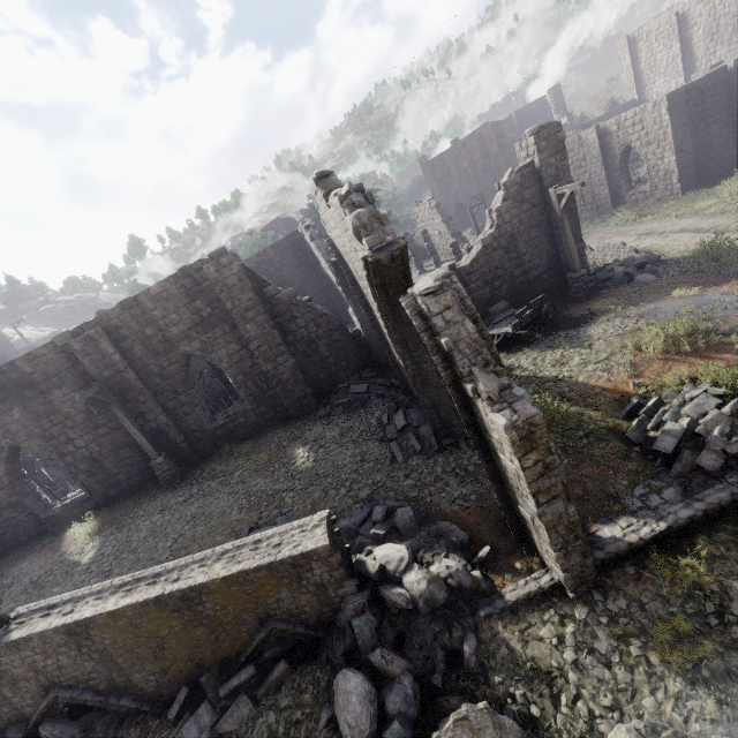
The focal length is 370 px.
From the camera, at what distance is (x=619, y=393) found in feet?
31.5

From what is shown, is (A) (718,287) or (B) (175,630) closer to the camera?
(B) (175,630)

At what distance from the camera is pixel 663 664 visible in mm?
5527

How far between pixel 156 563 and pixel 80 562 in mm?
3820

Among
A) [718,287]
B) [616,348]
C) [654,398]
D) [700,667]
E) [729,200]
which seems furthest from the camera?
[729,200]

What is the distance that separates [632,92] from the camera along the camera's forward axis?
1620 inches

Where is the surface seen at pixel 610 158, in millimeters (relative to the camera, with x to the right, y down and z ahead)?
(17114, -14908, 26141)

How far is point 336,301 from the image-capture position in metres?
24.7

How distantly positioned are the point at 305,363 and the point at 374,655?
36.9 ft

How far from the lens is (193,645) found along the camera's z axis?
6848 millimetres

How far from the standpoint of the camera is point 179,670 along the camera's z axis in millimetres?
6922

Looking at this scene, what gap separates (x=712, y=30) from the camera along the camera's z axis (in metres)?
33.1

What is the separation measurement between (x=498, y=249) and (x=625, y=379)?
8571 millimetres

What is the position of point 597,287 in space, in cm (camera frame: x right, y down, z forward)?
(1006, -357, 1622)

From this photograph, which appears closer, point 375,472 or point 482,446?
point 482,446

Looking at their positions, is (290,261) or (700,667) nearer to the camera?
(700,667)

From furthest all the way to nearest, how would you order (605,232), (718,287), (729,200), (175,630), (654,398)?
(605,232), (729,200), (718,287), (654,398), (175,630)

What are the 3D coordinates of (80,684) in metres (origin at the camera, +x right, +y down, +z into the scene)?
(-5.30, 5.79, 6.77)

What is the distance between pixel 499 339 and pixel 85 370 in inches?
624

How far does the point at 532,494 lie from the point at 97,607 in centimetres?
786

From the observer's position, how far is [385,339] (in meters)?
11.9

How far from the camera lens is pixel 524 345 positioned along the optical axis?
1398 cm

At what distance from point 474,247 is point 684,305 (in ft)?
25.9
